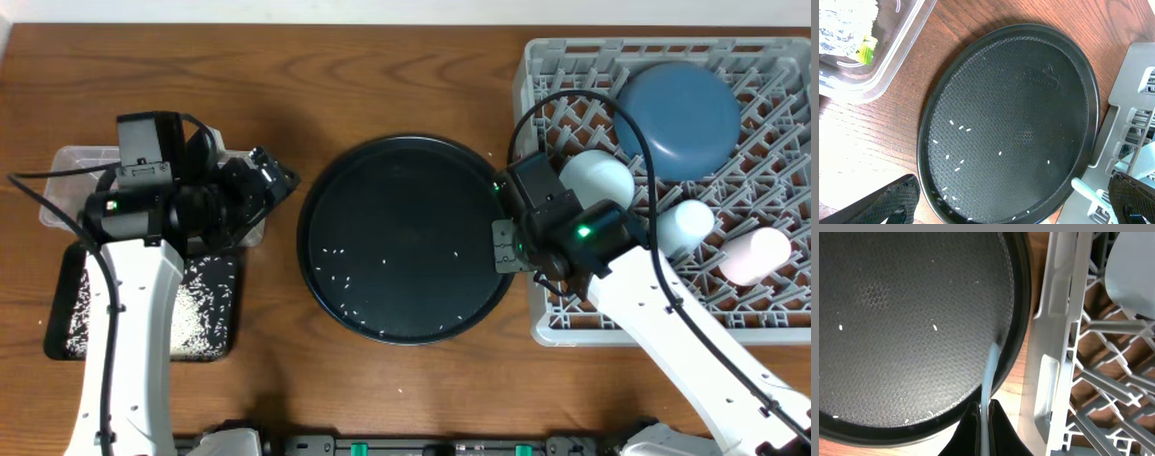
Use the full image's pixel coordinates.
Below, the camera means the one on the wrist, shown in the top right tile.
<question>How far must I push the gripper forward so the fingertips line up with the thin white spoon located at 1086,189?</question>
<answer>~225 mm</answer>
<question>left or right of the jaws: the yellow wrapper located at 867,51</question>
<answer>left</answer>
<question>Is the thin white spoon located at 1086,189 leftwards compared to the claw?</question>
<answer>no</answer>
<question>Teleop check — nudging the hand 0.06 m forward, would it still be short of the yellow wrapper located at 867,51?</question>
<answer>yes</answer>
